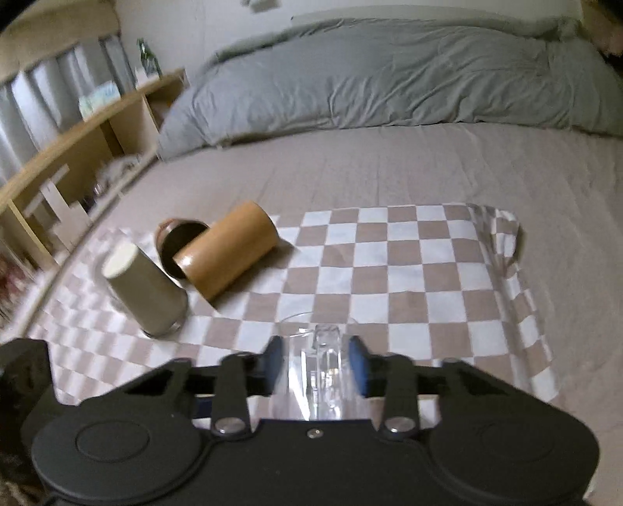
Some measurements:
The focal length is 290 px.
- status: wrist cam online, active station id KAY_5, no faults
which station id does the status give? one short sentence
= The active station id is KAY_5.
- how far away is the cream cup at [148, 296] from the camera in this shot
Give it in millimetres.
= 286
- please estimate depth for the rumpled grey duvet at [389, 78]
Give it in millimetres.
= 717
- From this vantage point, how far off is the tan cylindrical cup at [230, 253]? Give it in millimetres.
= 314
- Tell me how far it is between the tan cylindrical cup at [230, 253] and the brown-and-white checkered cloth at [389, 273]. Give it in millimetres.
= 177
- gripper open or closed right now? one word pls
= Open
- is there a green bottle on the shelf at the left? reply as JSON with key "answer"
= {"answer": "yes"}
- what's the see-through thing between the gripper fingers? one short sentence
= It's a clear mug with a handle.
